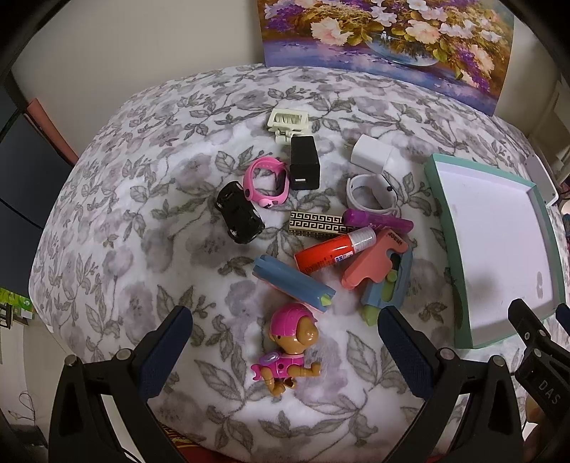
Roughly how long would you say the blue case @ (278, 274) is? roughly 6.9 cm
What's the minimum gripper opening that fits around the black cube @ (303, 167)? roughly 2.8 cm
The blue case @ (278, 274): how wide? roughly 1.9 cm
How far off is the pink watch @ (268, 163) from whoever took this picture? roughly 22.7 cm
